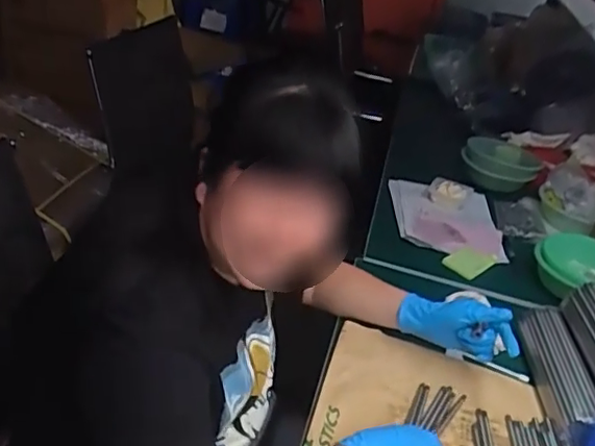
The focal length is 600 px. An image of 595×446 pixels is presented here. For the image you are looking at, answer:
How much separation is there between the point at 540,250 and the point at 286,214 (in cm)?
72.2

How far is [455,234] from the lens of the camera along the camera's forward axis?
49.33 inches

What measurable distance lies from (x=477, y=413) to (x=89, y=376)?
2.069 feet

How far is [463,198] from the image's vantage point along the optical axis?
1.418m

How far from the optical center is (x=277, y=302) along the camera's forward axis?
1.009 meters

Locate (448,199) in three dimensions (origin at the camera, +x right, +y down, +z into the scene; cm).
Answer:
(35.2, -5.5, 141.7)

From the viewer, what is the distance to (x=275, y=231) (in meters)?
0.660

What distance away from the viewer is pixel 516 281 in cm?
122.1

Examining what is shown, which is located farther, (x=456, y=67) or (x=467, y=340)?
(x=456, y=67)

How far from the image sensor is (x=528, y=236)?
1.333 meters

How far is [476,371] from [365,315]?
0.192 meters

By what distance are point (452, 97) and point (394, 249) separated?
91.9 cm

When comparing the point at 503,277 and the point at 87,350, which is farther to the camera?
the point at 503,277

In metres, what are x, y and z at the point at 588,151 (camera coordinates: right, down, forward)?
(0.801, -0.197, 1.692)

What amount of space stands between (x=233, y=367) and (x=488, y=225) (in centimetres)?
80.1

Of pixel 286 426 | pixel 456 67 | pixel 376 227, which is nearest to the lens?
pixel 286 426

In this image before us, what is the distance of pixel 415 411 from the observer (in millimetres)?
863

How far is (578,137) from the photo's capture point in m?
1.768

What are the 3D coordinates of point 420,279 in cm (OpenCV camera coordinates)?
(22.7, 10.5, 111.9)

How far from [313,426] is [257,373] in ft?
0.378

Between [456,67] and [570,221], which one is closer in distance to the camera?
[570,221]

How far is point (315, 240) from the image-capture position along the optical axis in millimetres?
681

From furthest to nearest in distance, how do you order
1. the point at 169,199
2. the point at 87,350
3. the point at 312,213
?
the point at 87,350 → the point at 169,199 → the point at 312,213
